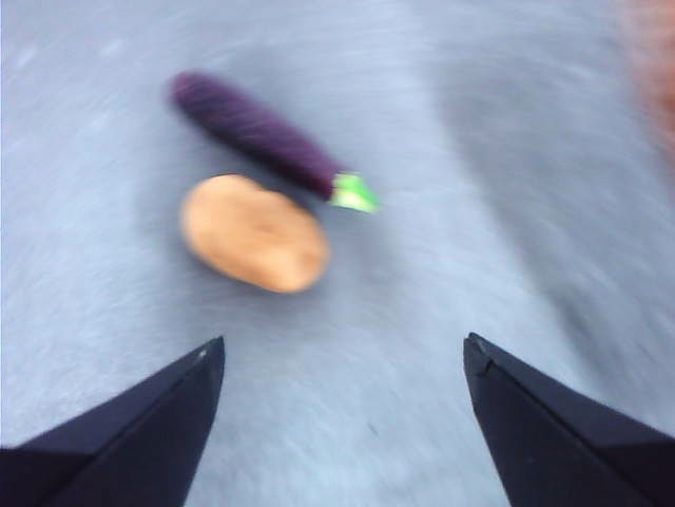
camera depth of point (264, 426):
12.1 inches
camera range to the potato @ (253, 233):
11.7 inches
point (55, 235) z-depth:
13.2 inches
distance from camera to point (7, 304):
12.3 inches
